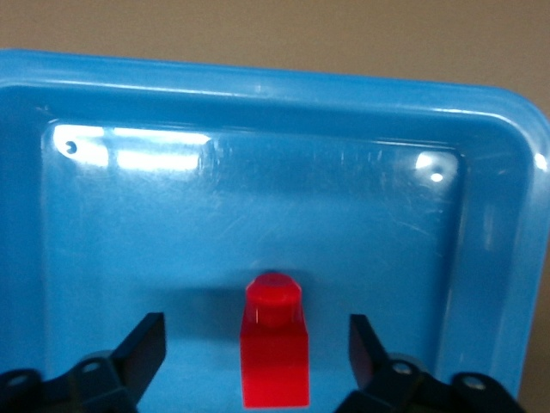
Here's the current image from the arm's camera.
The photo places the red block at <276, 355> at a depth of 14.5 centimetres.
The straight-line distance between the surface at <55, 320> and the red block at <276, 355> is 12.2 centimetres.
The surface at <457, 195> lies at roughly 17.1 centimetres from the camera.
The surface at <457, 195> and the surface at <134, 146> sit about 16.5 centimetres from each other.
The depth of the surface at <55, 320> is 17.6 centimetres.
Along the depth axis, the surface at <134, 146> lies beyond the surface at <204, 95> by 3.1 centimetres.
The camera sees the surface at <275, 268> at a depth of 17.5 centimetres.
